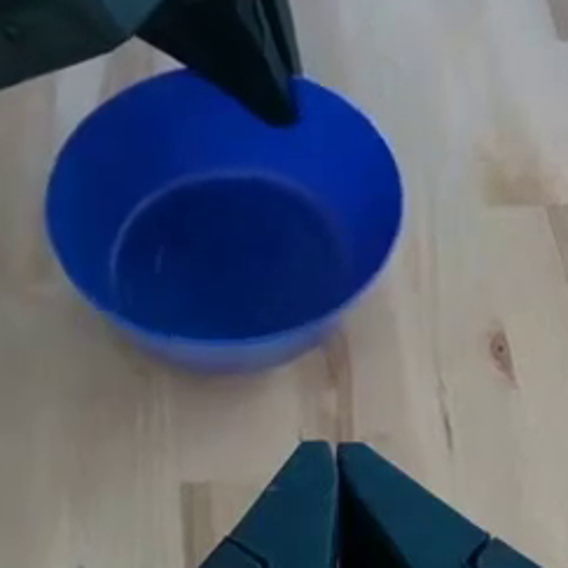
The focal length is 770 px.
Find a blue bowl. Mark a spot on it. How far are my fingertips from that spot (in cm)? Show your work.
Where the fingertips would meet: at (351, 484), depth ≈ 10.9 cm
Blue bowl: at (223, 216), depth ≈ 29.5 cm
Ahead = object depth - fingertip depth = 29.5 - 10.9 = 18.6 cm
Right of the fingertips ≈ -3.1 cm
Down from the fingertips ≈ -7.2 cm
Distance = √(ahead² + right² + down²) = √(18.6² + (-3.1)² + (-7.2)²) = 20.2 cm
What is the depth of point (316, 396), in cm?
28.2
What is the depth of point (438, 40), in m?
0.363
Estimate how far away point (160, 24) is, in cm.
24.8
